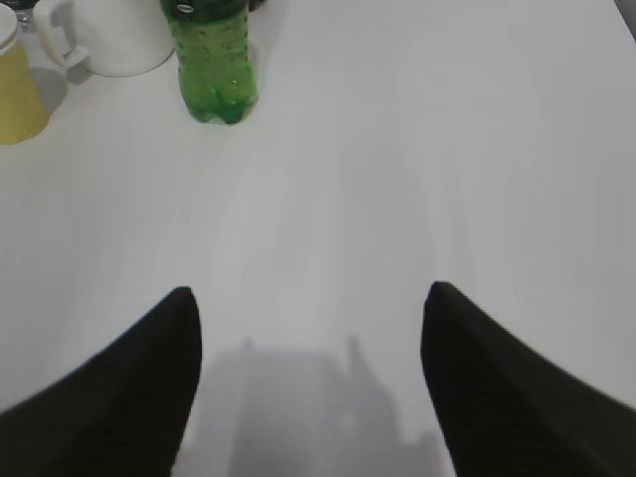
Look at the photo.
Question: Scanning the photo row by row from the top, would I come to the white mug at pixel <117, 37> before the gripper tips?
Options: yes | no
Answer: yes

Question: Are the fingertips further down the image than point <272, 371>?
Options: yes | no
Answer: no

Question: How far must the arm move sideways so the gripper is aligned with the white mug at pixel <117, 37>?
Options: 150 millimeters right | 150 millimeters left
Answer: 150 millimeters left

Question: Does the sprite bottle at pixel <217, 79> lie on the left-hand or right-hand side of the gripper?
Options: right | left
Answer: left

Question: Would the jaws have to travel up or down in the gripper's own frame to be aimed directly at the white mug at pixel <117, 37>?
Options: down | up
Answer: up

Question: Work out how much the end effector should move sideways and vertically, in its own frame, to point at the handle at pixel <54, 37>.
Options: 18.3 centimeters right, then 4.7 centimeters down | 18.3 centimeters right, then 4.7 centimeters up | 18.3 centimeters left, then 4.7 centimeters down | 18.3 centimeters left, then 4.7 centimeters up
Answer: 18.3 centimeters left, then 4.7 centimeters up

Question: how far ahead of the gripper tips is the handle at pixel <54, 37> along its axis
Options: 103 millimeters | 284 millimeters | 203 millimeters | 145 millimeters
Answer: 284 millimeters

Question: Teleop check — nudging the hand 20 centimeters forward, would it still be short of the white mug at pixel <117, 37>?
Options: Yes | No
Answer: Yes

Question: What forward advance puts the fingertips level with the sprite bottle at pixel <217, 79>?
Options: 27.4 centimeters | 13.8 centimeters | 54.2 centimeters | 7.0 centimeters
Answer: 27.4 centimeters

